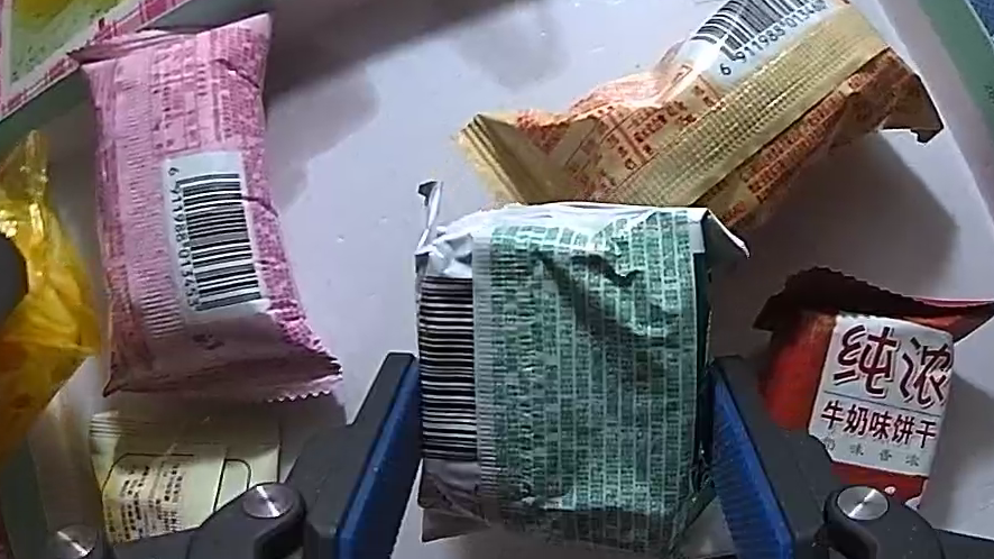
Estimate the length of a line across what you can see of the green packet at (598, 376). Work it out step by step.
Real size ~ 4.9 cm
Endpoints: (421, 360), (708, 386)
Size in the image = sqrt((708 - 421)**2 + (386 - 360)**2) = 288 px
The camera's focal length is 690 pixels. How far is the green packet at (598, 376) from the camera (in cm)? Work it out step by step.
Distance from the camera = focal length * real size / size in the image = 690 * 4.9 / 288 = 11.7 cm
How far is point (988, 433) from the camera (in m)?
0.144
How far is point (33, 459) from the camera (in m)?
0.157
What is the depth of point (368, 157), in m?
0.183
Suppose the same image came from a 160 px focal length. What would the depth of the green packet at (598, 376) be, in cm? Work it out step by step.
Distance from the camera = focal length * real size / size in the image = 160 * 4.9 / 288 = 2.7 cm
